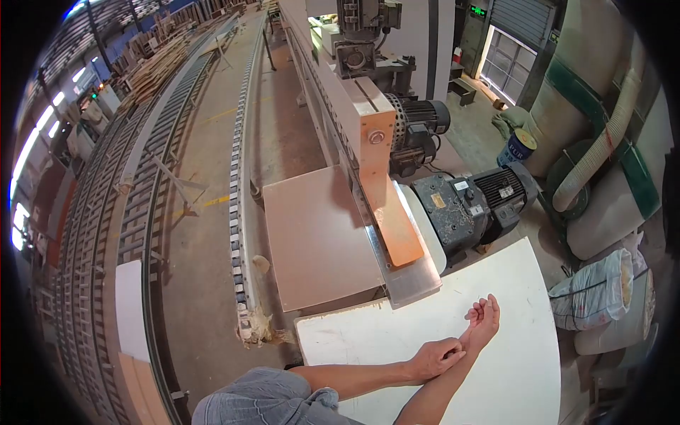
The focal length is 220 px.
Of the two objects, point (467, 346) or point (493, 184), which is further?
point (493, 184)

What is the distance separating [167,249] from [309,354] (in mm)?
2066

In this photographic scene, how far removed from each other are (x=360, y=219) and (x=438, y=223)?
0.23 metres

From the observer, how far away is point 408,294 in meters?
0.48

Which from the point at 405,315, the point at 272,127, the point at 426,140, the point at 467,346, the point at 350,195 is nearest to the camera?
the point at 467,346

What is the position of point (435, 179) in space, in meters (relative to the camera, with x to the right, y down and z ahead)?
(0.290, -0.075, 0.675)

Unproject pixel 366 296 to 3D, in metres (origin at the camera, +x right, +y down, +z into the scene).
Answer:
(0.048, 0.225, 0.493)

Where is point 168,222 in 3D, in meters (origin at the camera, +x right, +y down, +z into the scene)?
(-1.895, 0.208, 1.748)

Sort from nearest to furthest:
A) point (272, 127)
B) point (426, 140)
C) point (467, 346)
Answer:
point (467, 346)
point (426, 140)
point (272, 127)

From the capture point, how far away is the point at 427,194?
0.64m

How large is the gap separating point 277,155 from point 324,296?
5.886 ft

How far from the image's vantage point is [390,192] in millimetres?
579

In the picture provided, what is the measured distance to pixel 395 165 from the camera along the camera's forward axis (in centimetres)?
74.3

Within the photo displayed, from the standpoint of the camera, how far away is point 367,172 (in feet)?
1.84

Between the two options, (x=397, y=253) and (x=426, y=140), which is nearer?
(x=397, y=253)

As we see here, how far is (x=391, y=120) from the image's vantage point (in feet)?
1.47

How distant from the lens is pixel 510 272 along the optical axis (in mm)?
493

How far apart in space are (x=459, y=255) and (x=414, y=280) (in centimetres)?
44.5

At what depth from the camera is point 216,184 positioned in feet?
6.88

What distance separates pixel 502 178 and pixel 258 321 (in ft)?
3.12

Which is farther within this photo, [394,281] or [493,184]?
[493,184]

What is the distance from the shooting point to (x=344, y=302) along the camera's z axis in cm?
49.5

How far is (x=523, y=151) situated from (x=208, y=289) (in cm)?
280.5
